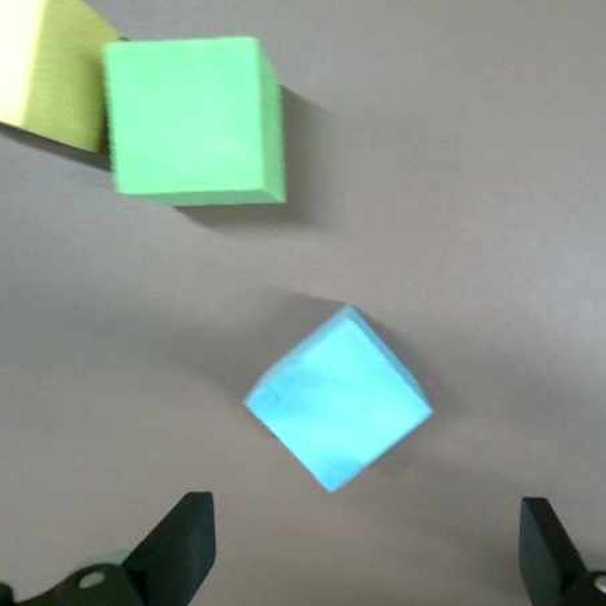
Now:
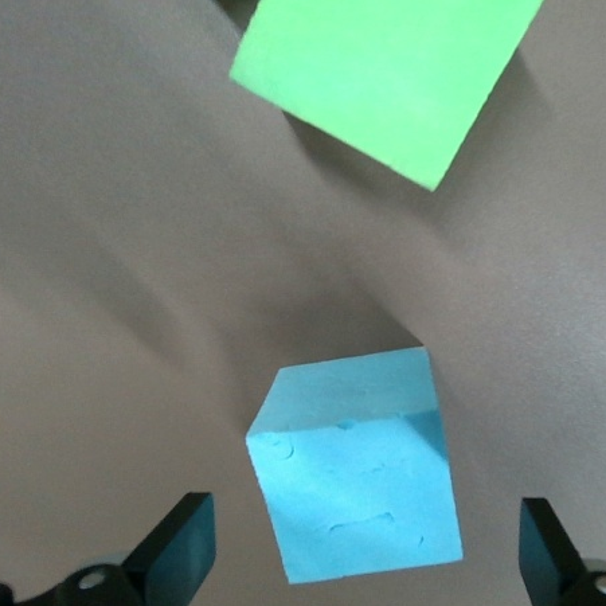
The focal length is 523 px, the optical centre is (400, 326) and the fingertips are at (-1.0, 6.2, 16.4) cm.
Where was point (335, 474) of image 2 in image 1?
[314, 397]
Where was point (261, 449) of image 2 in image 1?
[260, 405]
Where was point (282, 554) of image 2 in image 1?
[313, 473]
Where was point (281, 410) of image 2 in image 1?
[262, 377]
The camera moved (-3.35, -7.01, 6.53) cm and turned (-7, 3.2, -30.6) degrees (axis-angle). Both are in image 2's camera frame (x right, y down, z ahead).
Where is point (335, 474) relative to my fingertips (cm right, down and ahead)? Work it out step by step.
Same point in image 1: (314, 397)
Lens distortion: small
Without the rotation = (314, 397) rotated by (7, -3.2, 30.6) degrees = (278, 274)
Disparity in y = 274 - 474 = -200 px
Pixels from centre = 274 - 326 = -52 px
Depth = (focal length * move down - pixels from centre * move ahead) / disparity = (523 * (-7.01) - (-52) * 6.53) / (-200) = (-3666.23 - (-339.56)) / (-200) = -3326.67 / (-200) = 16.6 cm
Right of the camera = (x - centre x) * depth / focal length = (335 - 400) * 16.6 / 523 = -2.1 cm
Down from the camera = (y - centre y) * depth / focal length = (474 - 326) * 16.6 / 523 = 4.7 cm
From the fingertips = (right, down, depth) - fingertips = (-2.1, 4.7, 16.6) - (-1.0, 6.2, 16.4) = (-1.1, -1.5, 0.2) cm
If I closed now, would that point be between the fingertips? maybe
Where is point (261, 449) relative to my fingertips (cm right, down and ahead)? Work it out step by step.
Same point in image 1: (260, 405)
Lens distortion: small
Without the rotation = (260, 405) rotated by (7, -3.2, 30.6) degrees = (225, 253)
Disparity in y = 253 - 449 = -196 px
Pixels from centre = 253 - 326 = -73 px
Depth = (focal length * move down - pixels from centre * move ahead) / disparity = (523 * (-7.01) - (-73) * 6.53) / (-196) = (-3666.23 - (-476.69)) / (-196) = -3189.54 / (-196) = 16.3 cm
Right of the camera = (x - centre x) * depth / focal length = (261 - 400) * 16.3 / 523 = -4.3 cm
Down from the camera = (y - centre y) * depth / focal length = (449 - 326) * 16.3 / 523 = 3.8 cm
From the fingertips = (right, down, depth) - fingertips = (-4.3, 3.8, 16.3) - (-1.0, 6.2, 16.4) = (-3.3, -2.4, -0.1) cm
If I closed now, would that point be between the fingertips? no
